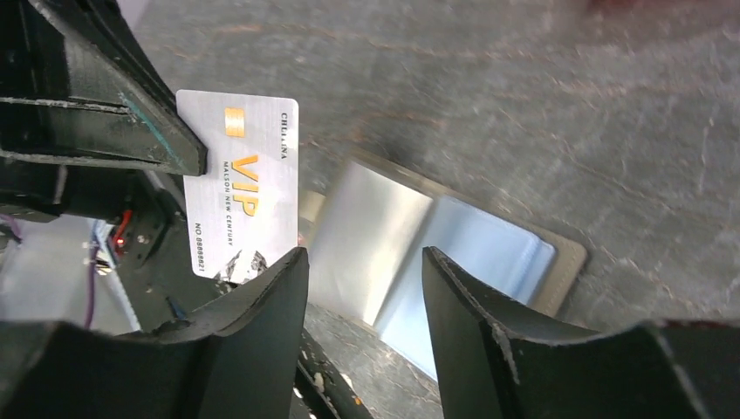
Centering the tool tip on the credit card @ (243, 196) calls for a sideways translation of 52 millimetres to the left.
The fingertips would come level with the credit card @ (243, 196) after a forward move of 25 millimetres.
